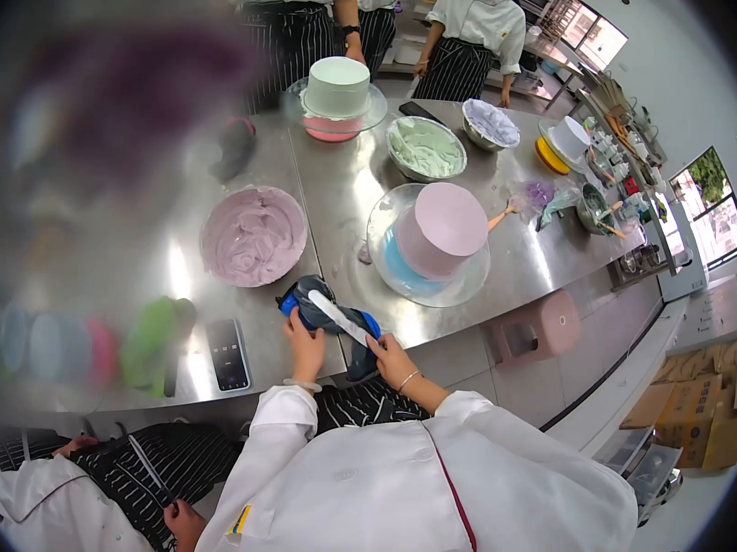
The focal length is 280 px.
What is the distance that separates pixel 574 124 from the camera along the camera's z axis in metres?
0.81

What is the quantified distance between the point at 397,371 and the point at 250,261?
0.39m

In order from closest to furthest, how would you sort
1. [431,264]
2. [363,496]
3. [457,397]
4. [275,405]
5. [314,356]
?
[363,496]
[275,405]
[457,397]
[314,356]
[431,264]

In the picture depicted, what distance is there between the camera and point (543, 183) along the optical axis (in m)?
0.88

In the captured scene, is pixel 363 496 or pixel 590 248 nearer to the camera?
pixel 363 496

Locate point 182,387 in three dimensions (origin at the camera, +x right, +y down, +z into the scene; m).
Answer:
(-0.404, 0.244, 0.484)

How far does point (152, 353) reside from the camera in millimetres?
486

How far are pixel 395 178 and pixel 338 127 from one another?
0.23 m

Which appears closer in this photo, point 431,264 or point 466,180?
point 431,264

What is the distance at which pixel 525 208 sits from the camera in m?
0.82

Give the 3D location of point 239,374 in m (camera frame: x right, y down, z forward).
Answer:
(-0.266, 0.207, 0.519)

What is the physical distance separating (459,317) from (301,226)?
430 millimetres

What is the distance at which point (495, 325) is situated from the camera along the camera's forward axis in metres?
1.40

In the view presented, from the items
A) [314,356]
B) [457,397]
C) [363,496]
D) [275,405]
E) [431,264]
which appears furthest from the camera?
[431,264]

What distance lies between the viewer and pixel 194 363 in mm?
500

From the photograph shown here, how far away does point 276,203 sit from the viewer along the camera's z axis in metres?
0.60

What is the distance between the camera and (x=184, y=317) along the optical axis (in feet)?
1.74

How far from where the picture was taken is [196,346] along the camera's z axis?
1.690 feet

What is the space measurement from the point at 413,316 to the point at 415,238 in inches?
7.19

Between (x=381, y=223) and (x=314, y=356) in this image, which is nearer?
(x=314, y=356)

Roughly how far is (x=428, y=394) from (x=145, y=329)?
639 millimetres

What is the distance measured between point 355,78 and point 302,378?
70.0cm

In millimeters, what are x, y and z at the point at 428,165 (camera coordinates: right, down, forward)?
(182, -326, 781)
